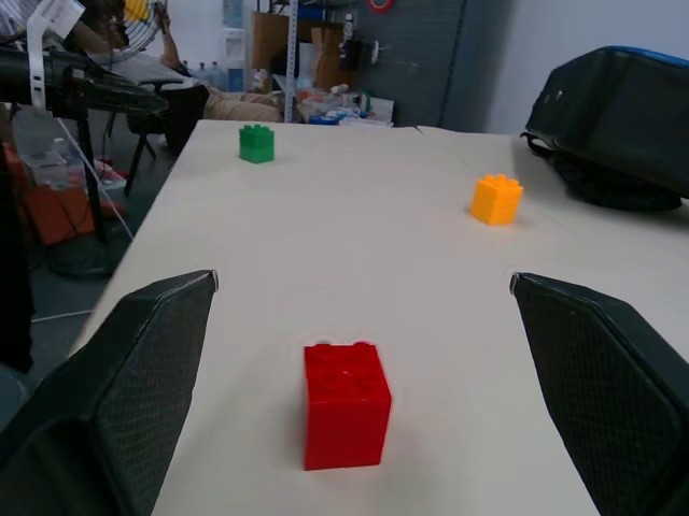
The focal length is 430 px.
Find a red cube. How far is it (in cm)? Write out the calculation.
Location: (347, 404)
Endpoints: (347, 344), (347, 467)
Apparent size = 467 - 344 = 123 px
Real size ~ 4.9 cm
Distance from the camera = focal length * real size / apparent size = 430 * 4.9 / 123 = 17.1 cm
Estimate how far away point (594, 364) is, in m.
0.07
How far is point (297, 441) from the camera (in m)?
0.18
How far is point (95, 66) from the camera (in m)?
0.39
